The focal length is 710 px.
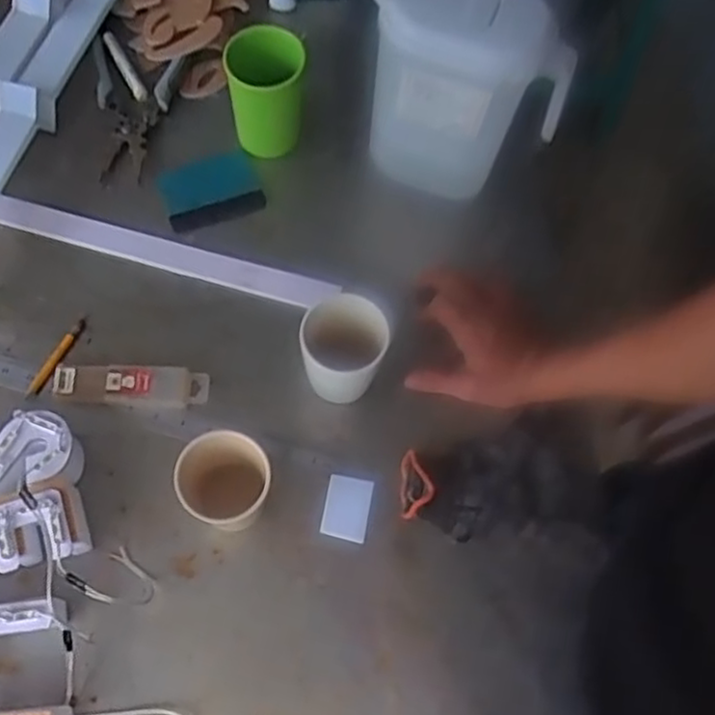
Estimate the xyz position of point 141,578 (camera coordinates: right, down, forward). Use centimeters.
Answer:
(-18.7, 19.1, 58.6)

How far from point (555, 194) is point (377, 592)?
1.338 metres

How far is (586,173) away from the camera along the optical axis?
1.722 metres

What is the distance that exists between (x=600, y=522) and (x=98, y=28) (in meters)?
0.750

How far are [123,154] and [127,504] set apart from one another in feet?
1.277

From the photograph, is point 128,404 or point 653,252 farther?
point 653,252

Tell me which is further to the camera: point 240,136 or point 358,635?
point 240,136

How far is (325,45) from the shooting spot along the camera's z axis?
2.955ft

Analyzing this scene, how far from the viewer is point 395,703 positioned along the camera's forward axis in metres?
0.563

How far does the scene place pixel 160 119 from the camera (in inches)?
31.24

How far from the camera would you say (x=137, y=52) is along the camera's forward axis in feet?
2.755

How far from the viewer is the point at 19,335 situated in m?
0.691

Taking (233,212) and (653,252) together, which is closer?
(233,212)

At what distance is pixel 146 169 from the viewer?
75.9 cm

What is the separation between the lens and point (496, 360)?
2.083 ft

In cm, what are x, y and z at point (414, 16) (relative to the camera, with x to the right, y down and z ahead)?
(4.5, -27.4, 61.5)

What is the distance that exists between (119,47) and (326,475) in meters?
0.561

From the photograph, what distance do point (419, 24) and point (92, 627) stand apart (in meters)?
0.567

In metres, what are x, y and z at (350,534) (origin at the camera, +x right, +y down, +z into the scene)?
(-0.007, 0.156, 0.612)

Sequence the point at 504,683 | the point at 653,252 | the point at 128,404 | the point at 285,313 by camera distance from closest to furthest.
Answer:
1. the point at 504,683
2. the point at 128,404
3. the point at 285,313
4. the point at 653,252

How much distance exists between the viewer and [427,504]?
60.5 centimetres

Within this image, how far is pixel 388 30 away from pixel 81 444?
446mm

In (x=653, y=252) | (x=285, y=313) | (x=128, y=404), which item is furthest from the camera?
(x=653, y=252)
